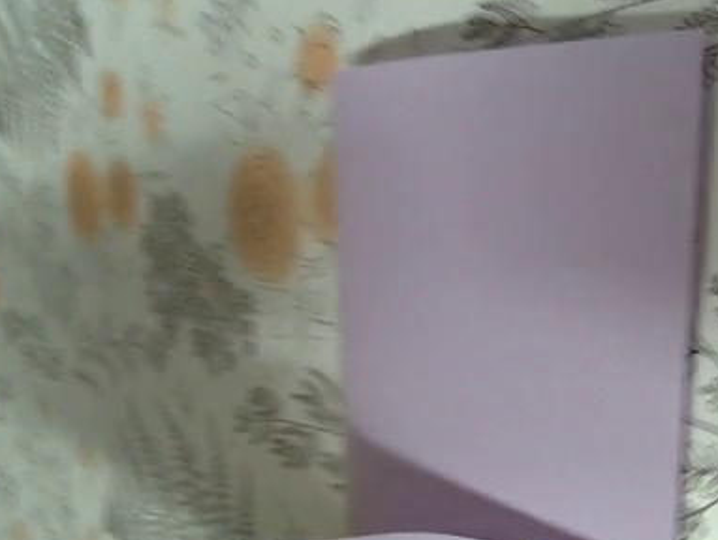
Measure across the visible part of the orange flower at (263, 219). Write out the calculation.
Physical size: about 4.0 cm
Opposite edges: (263, 149), (263, 281)
Apparent size = 281 - 149 = 132 px
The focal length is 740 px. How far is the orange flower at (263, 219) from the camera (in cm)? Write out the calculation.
Distance = focal length * physical size / apparent size = 740 * 4.0 / 132 = 22.4 cm
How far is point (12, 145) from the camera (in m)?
0.385
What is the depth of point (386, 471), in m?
0.200
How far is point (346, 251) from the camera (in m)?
0.200
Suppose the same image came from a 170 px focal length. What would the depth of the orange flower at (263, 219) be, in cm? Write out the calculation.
Distance = focal length * physical size / apparent size = 170 * 4.0 / 132 = 5.2 cm
